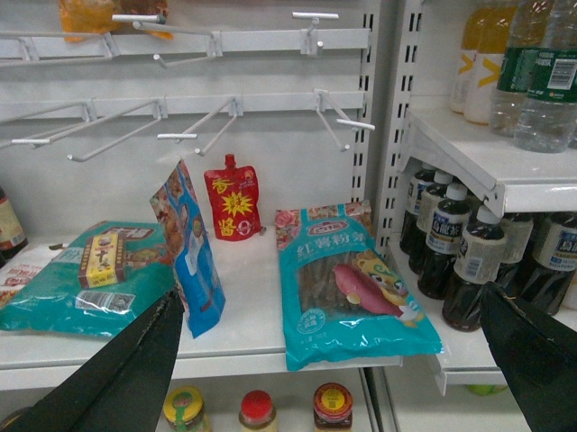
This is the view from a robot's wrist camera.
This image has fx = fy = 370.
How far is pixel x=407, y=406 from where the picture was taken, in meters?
0.748 m, roughly.
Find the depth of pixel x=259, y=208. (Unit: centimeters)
That's 76.8 cm.
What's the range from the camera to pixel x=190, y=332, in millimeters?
Roughly 523 mm.
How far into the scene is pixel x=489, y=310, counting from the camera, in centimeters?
The camera is 9.7 cm from pixel x=489, y=310.
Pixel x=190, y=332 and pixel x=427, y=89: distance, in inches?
23.1 in
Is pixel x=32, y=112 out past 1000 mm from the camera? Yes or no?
no
